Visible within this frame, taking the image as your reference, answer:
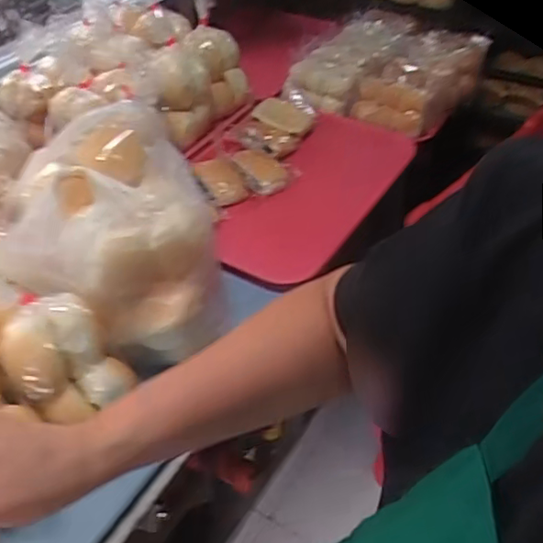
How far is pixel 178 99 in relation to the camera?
0.993 meters

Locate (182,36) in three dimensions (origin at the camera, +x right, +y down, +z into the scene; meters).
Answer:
(-0.152, -0.401, 1.028)

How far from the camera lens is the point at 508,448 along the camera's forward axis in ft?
0.821

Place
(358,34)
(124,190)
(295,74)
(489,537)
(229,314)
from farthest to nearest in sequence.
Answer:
1. (358,34)
2. (295,74)
3. (229,314)
4. (124,190)
5. (489,537)

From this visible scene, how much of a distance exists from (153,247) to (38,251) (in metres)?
0.113

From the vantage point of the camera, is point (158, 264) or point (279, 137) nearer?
point (158, 264)

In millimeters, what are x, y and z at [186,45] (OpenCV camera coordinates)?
(-143, -380, 1014)

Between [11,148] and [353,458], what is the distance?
982mm

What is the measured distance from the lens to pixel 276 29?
1.221 metres

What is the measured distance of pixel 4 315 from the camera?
0.572 m

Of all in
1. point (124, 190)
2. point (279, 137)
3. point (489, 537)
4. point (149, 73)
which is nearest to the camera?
point (489, 537)

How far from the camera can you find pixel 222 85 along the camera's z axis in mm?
1088

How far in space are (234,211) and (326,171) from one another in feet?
0.577

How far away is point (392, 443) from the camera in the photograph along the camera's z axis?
352 millimetres

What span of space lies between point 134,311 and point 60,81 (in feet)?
1.700

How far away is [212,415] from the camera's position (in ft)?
1.260

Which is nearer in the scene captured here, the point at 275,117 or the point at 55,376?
the point at 55,376

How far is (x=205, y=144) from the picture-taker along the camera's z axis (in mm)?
1014

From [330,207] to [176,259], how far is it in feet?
1.312

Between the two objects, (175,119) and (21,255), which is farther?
(175,119)

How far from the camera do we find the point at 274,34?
47.59 inches

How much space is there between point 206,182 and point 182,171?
21.5 centimetres

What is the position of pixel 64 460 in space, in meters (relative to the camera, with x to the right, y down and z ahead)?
(-0.112, 0.102, 0.326)
